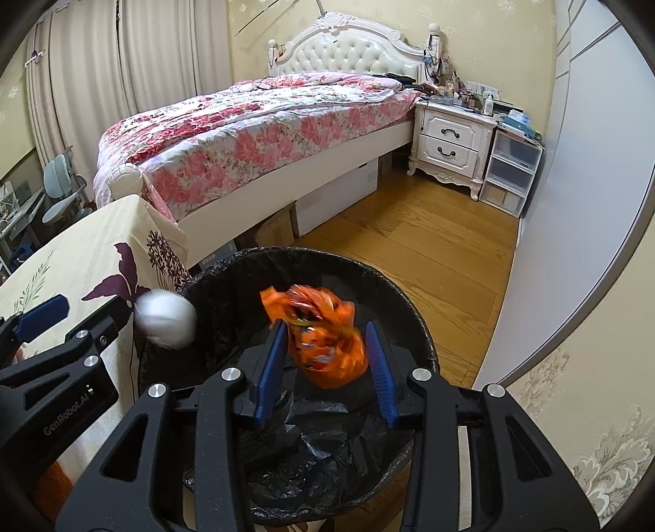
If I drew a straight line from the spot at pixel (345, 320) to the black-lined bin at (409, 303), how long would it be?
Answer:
The distance is about 13.3 cm.
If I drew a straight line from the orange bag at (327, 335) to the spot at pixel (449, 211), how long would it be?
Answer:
The distance is about 149.4 cm.
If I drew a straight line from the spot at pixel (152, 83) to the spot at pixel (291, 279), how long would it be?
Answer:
The distance is about 305.7 cm.
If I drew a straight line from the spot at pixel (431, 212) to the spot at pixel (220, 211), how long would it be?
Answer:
The distance is about 113.4 cm.
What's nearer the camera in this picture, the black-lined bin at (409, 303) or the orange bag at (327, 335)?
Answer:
The orange bag, by the look of it.
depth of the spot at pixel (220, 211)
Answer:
About 74.7 cm.
